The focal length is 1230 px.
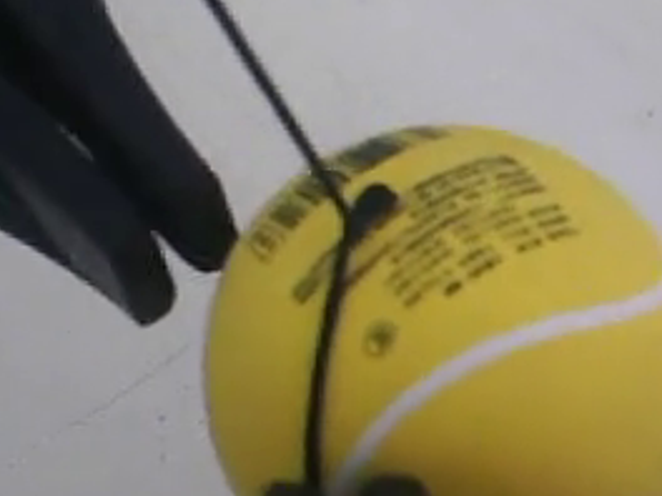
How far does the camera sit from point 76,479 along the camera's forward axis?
320mm

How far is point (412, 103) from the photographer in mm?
355

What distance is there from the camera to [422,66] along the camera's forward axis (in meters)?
0.361

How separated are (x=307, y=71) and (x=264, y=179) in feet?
0.133

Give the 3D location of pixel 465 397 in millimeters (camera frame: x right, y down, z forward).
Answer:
(12, 14, 113)

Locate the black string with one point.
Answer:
(216, 16)

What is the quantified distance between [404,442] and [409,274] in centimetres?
1.6

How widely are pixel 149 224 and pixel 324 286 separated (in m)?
0.041

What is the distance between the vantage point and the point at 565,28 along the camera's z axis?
0.352 metres

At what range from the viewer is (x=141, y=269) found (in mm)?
152

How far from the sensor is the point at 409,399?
0.114 meters

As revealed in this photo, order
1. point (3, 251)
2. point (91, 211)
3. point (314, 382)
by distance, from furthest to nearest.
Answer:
1. point (3, 251)
2. point (91, 211)
3. point (314, 382)

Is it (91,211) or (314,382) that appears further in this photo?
(91,211)

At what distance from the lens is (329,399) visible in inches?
4.61

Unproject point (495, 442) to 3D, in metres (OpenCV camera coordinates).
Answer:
(0.015, 0.018, 0.114)

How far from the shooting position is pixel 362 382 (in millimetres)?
116

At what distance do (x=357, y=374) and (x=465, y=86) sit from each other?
24.5 centimetres
